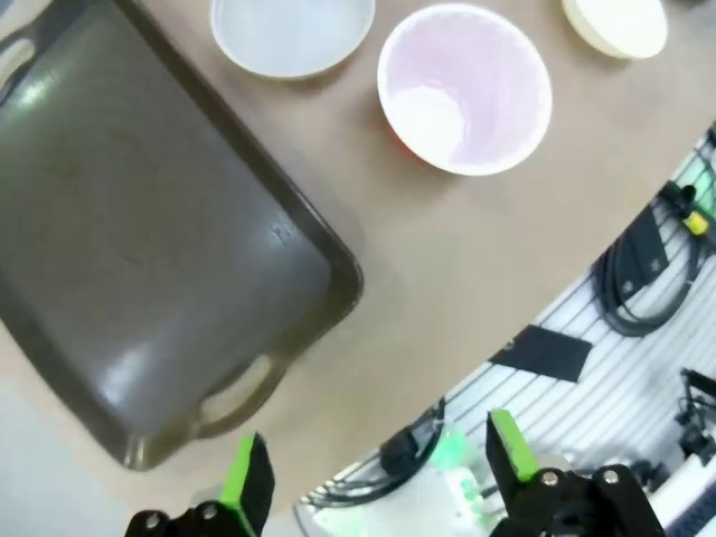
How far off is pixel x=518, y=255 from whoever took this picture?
307 mm
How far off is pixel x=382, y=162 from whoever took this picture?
296 mm
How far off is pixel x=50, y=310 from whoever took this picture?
271 mm
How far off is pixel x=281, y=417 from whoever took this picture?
320 mm
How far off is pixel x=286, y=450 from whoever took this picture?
326 mm
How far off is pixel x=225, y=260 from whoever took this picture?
275 mm
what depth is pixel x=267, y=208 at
272 mm
